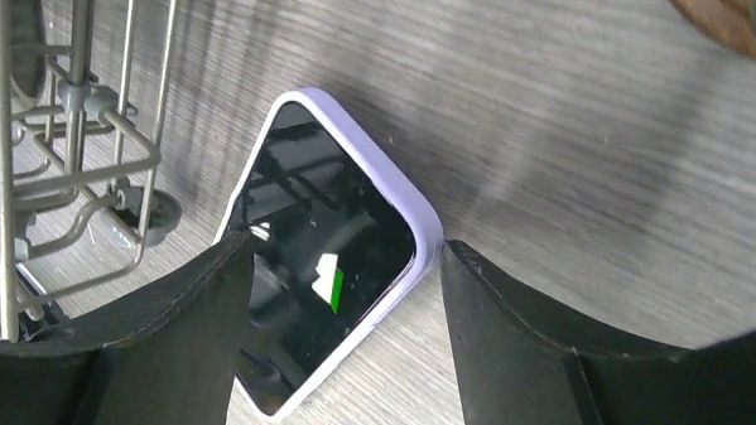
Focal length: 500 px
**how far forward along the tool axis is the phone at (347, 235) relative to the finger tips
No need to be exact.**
~16 mm.

